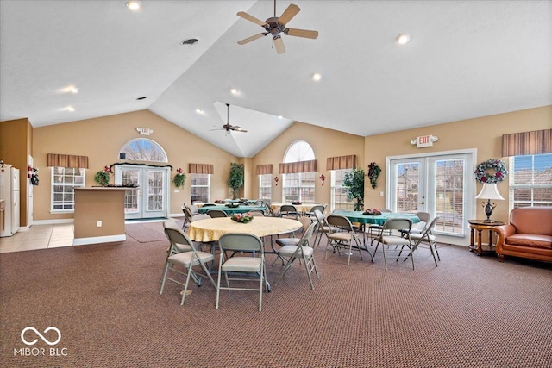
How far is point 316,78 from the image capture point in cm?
512

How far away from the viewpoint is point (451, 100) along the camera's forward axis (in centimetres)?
499

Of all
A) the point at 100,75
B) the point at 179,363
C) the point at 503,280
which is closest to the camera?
the point at 179,363

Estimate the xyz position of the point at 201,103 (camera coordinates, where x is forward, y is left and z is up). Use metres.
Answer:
(8.20, 2.26, 2.43)

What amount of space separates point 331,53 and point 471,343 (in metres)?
4.06

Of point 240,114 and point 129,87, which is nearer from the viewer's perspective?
point 129,87

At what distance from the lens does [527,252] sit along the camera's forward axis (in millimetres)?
4125

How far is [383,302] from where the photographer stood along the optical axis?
280 cm

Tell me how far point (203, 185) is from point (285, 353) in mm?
10098

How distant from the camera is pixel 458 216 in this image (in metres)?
5.66

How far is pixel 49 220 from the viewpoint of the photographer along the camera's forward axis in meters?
8.40

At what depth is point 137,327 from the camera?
2293mm

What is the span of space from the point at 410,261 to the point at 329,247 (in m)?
1.46

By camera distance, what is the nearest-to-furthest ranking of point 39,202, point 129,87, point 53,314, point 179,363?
1. point 179,363
2. point 53,314
3. point 129,87
4. point 39,202

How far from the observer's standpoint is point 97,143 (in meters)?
9.06

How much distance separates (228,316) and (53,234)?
6311mm

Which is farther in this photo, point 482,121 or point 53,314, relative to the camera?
point 482,121

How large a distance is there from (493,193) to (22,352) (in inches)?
251

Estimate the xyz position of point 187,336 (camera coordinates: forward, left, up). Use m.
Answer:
(2.15, 0.70, -1.21)

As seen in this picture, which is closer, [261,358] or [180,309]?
[261,358]

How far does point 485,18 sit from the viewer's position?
10.6ft

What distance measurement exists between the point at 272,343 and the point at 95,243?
197 inches

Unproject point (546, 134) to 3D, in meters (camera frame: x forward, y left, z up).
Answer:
(4.50, -4.50, 0.83)
